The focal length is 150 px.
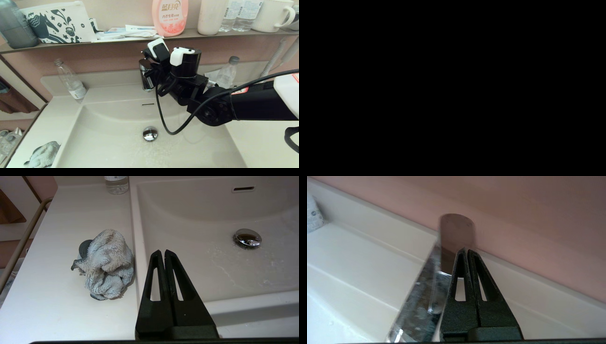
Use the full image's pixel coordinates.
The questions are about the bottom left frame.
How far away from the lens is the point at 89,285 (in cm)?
21.2

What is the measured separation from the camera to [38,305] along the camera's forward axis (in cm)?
24.4

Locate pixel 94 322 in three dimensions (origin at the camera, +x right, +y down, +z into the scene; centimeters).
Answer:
(-8.3, 8.9, 22.5)

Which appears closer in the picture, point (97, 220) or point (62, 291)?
point (62, 291)

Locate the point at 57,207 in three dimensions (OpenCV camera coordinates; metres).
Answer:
(-0.276, -0.162, 0.444)

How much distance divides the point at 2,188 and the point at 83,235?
49.2cm

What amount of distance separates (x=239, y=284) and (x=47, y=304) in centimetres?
34.0

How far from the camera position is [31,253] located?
0.319 metres

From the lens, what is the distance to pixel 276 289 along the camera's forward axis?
0.277 metres

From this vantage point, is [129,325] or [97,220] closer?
[129,325]

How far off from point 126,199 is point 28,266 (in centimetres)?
31.3

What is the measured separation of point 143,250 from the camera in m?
0.240

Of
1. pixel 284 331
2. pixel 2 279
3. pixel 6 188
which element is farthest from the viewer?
pixel 6 188

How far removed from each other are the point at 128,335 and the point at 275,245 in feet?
1.285

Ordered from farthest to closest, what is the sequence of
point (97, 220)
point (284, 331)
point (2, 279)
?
point (97, 220)
point (2, 279)
point (284, 331)

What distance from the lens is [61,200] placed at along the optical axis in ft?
1.544

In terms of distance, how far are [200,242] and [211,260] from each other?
0.197ft

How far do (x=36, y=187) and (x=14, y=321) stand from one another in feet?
1.859

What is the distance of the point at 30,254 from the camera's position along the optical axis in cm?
31.8

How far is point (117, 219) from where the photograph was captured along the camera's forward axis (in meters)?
0.398

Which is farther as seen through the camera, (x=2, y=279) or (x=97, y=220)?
(x=97, y=220)

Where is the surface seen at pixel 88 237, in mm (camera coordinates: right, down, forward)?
(-145, -60, 354)

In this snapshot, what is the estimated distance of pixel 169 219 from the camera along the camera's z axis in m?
0.420
